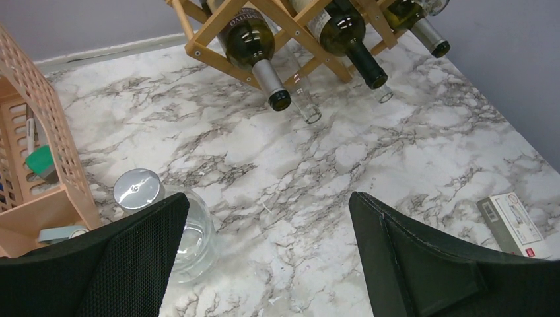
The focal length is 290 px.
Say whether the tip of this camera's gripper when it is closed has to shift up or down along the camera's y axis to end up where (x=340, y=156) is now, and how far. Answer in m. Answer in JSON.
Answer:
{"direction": "up", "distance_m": 0.029}

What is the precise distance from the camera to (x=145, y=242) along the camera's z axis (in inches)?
4.01

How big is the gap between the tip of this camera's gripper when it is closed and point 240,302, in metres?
0.299

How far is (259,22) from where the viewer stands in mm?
390

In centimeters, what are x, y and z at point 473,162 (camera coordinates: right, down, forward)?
(37.4, 0.0, 55.5)

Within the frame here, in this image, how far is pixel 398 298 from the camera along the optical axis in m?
0.093

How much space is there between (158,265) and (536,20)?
77.4cm

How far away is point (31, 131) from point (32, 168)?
8.0cm

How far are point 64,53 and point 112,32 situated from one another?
100mm

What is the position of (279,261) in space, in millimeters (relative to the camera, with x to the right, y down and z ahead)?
(-5, 147, 420)

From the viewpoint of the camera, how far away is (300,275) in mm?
415

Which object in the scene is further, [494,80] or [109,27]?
[494,80]

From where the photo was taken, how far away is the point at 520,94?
0.621 meters

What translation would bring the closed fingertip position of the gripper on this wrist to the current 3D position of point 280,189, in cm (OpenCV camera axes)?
(0.3, 2.6, 32.6)

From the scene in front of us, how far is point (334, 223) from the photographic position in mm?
459

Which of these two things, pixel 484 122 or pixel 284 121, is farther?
pixel 484 122

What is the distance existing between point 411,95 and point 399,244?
60.5 centimetres

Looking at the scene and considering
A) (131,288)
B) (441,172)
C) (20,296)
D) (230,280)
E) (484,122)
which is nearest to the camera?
(20,296)

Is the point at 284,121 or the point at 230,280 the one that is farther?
the point at 284,121

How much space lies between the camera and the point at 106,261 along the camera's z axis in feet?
0.259

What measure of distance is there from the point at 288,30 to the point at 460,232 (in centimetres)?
43.3

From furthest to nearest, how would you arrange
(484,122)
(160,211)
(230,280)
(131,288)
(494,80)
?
(494,80), (484,122), (230,280), (160,211), (131,288)

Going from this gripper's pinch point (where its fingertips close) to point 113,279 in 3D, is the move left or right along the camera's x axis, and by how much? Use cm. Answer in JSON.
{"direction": "left", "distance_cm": 4.2}

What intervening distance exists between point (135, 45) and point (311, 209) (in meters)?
0.484

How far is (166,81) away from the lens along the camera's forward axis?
0.551 meters

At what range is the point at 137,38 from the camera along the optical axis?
0.593m

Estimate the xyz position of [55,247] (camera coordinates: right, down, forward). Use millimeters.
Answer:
(-62, 23, 77)
